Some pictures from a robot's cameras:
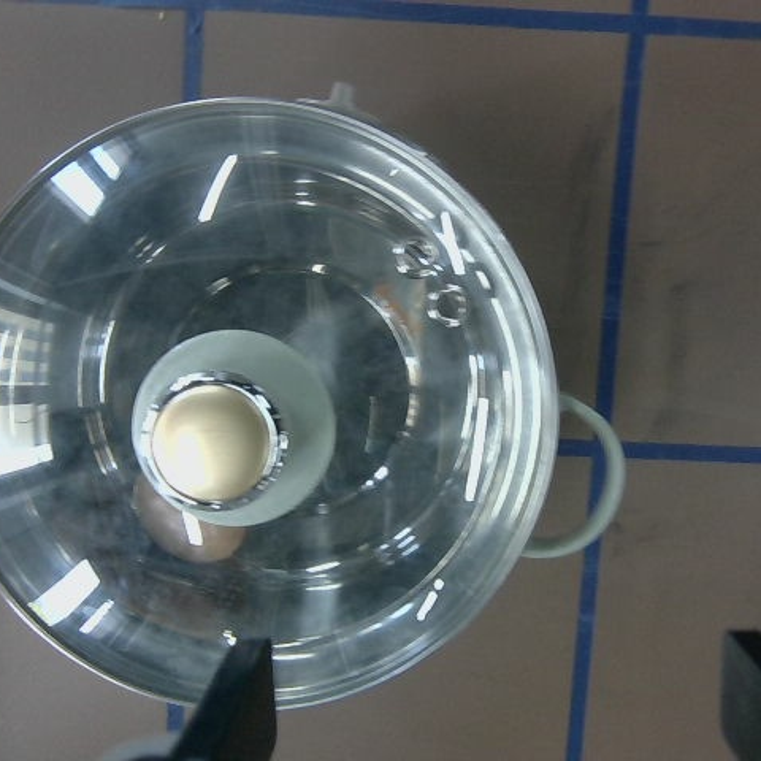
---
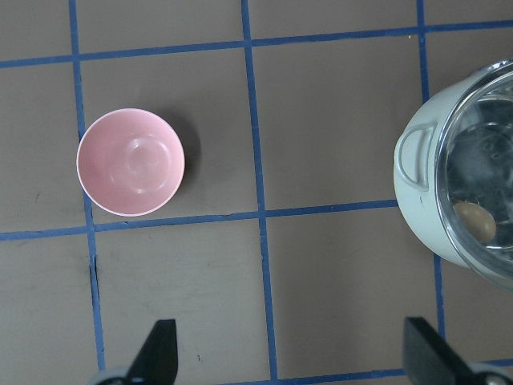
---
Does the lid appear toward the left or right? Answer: Right.
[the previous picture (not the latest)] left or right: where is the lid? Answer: Left.
